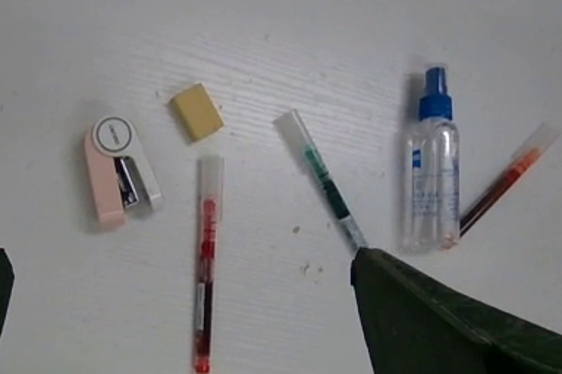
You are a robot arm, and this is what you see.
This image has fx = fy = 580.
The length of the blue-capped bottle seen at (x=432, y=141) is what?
Approx. 12.9 cm

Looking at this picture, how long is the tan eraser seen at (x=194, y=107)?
Approx. 3.3 cm

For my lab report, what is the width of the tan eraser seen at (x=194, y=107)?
Approx. 2.3 cm

